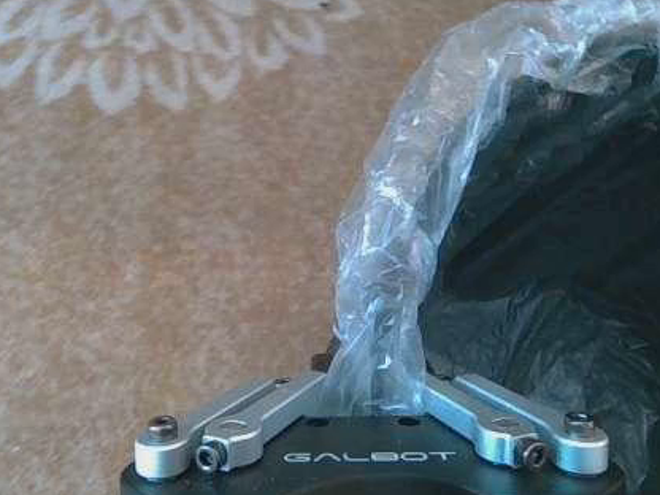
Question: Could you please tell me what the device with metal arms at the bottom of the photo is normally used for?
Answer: Grasping and holding objects

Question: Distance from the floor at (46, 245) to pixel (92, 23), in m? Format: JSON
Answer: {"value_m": 0.200}

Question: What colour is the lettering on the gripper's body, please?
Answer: White

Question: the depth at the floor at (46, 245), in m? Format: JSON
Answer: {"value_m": 0.443}

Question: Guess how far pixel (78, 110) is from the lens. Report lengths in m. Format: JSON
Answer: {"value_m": 0.483}

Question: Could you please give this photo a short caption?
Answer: Robot gripper at a plastic-lined rim

